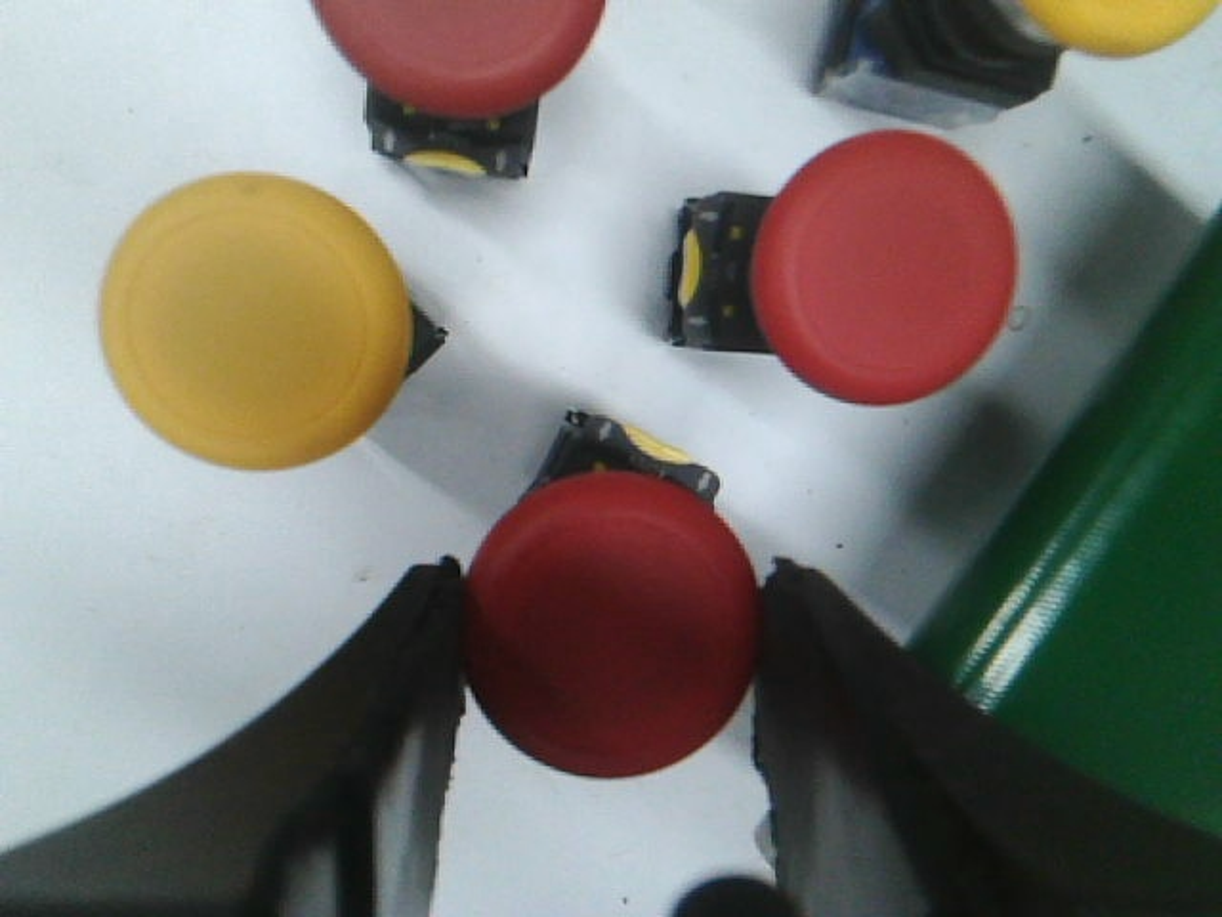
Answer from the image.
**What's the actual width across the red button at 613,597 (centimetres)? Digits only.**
3.7

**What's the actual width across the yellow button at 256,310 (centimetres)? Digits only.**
3.8

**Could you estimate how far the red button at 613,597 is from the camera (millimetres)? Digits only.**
117

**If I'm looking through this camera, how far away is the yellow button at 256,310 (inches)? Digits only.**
4.7

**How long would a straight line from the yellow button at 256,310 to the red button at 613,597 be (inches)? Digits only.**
2.3

